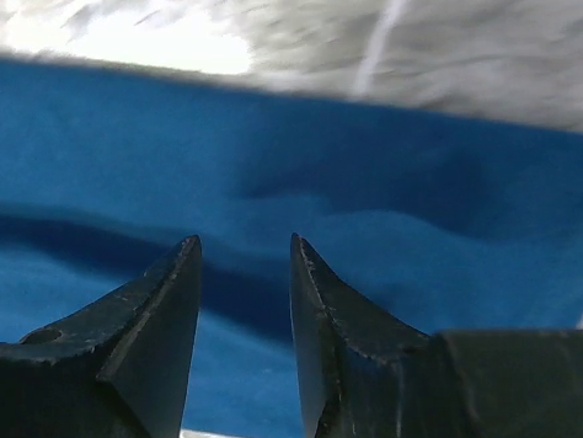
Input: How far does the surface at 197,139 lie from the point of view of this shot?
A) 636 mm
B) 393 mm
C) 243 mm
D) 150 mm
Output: D
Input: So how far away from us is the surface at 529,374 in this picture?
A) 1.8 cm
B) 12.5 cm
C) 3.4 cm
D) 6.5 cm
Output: C
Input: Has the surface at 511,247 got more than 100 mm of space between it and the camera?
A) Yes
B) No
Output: A
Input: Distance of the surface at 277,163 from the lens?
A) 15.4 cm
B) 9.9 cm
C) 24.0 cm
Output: A
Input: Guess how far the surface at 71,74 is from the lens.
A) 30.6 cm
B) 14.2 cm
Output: B
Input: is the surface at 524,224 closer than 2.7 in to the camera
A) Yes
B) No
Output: B
